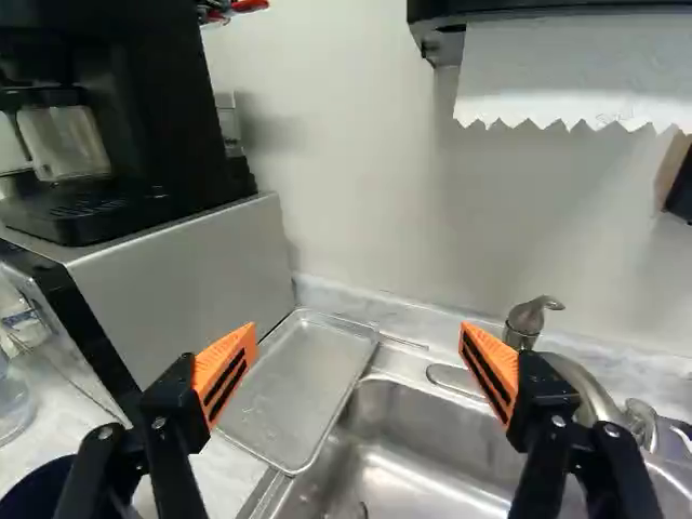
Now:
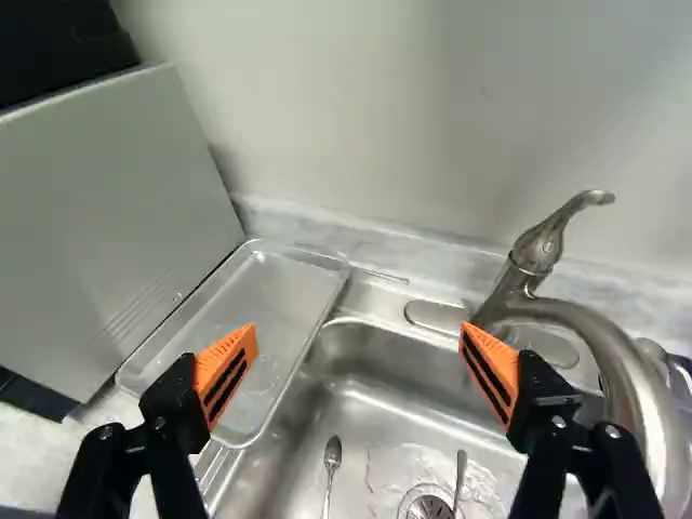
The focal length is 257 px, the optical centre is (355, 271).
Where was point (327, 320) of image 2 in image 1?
[361, 376]
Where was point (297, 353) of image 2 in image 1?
[339, 399]
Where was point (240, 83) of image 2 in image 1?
[313, 203]
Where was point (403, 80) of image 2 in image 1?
[422, 207]
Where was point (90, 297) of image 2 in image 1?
[198, 339]
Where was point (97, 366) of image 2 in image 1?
hidden
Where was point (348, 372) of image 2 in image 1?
[376, 436]
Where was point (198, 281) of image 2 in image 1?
[259, 338]
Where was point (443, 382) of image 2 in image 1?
[465, 445]
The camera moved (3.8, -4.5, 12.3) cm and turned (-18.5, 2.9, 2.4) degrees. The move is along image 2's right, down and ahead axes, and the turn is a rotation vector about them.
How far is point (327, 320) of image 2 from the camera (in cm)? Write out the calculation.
Same point in image 1: (361, 376)
Lens distortion: small
With the camera's turn undone = (361, 376) rotated by (18.5, -2.9, -2.4) degrees = (350, 288)
Disparity in y = 288 - 320 = -32 px
Pixels from centre = 288 - 271 = 17 px
Depth = (focal length · move down - pixels from centre · move ahead) / disparity = (257 · (-4.5) - 17 · 12.3) / (-32) = (-1156.5 - 209.1) / (-32) = -1365.6 / (-32) = 42.7 cm
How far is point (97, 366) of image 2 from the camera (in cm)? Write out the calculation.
Same point in image 1: hidden, so can't triangulate
Depth ≈ 32.2 cm
